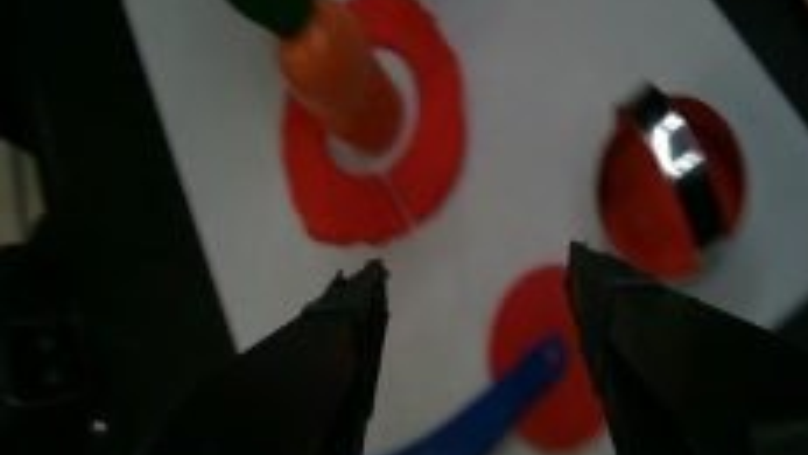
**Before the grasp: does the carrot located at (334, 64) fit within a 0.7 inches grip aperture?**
Nope.

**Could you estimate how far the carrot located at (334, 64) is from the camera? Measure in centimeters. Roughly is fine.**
24 centimeters.

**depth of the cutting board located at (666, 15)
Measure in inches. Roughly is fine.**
10 inches.

